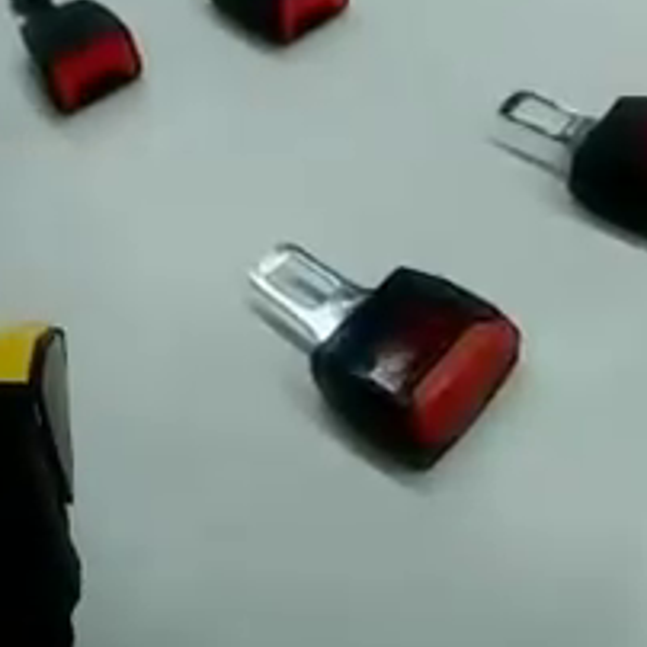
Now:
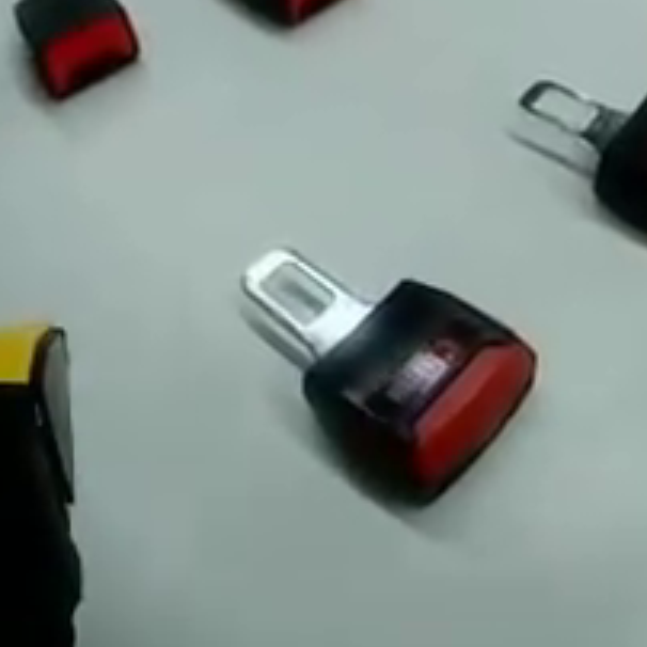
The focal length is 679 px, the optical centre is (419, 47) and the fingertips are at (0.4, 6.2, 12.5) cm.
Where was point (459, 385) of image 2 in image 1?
[451, 358]
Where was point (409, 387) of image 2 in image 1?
[406, 362]
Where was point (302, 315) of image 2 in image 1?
[305, 304]
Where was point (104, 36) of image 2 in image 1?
[108, 55]
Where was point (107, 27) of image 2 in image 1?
[110, 46]
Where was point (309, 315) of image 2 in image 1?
[312, 304]
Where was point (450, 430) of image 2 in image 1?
[445, 400]
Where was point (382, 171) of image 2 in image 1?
[373, 174]
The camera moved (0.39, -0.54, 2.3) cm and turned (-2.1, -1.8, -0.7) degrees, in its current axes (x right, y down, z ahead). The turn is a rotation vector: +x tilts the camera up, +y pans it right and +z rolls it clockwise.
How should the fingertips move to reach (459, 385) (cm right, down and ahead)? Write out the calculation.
Same point in image 1: (451, 358)
Lens distortion: too large to triangulate
Estimated depth: about 15.9 cm
Right of the camera: about 1.0 cm
Down from the camera: about 8.7 cm
From the fingertips = (right, down, depth) - fingertips = (1.0, 8.7, 15.9) - (0.4, 6.2, 12.5) = (0.6, 2.5, 3.4) cm
Would the fingertips close on that exact spot? no
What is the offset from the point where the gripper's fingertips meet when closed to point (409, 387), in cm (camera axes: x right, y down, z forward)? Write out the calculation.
Same point in image 1: (406, 362)
Lens distortion: too large to triangulate
Estimated depth: about 15.8 cm
Right of the camera: about -0.2 cm
Down from the camera: about 8.7 cm
From the fingertips = (right, down, depth) - fingertips = (-0.2, 8.7, 15.8) - (0.4, 6.2, 12.5) = (-0.6, 2.5, 3.3) cm
Would the fingertips close on that exact spot? no
